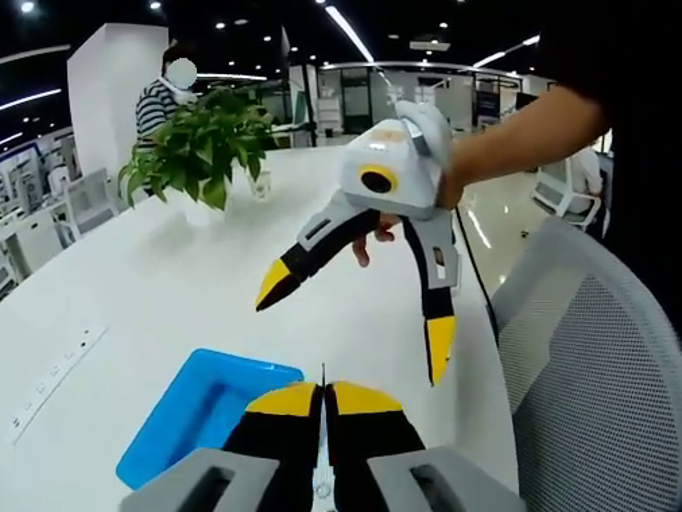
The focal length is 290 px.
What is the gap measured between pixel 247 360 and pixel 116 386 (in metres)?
0.205

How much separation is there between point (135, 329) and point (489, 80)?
6769 mm

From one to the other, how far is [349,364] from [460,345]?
0.138m

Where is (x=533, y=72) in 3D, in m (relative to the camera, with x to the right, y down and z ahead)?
(4.303, -3.964, 4.161)

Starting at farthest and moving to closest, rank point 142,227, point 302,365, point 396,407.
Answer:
1. point 142,227
2. point 302,365
3. point 396,407

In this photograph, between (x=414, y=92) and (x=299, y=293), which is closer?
(x=299, y=293)

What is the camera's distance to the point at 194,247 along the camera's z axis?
22.94 inches

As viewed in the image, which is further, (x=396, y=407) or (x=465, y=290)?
(x=465, y=290)

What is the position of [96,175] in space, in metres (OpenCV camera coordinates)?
(-2.132, -0.711, 1.734)

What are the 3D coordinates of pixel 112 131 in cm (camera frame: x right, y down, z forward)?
(-233.5, -130.3, 201.9)

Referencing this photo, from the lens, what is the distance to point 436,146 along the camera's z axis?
0.591 ft

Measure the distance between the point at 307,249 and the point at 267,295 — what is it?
5.3 cm

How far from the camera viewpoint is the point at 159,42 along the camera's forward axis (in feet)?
7.318

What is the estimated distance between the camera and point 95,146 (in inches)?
80.38

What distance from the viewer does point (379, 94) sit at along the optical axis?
5490mm

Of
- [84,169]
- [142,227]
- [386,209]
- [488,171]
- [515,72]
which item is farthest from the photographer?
[515,72]

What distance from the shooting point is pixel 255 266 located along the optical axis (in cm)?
50.0

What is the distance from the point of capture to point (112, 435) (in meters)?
0.188

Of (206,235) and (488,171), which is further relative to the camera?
(206,235)

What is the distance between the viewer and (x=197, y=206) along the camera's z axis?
65.6 centimetres

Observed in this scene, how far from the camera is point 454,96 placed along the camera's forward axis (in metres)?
5.093

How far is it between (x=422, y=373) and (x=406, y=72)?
6509mm

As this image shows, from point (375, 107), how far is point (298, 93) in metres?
4.566
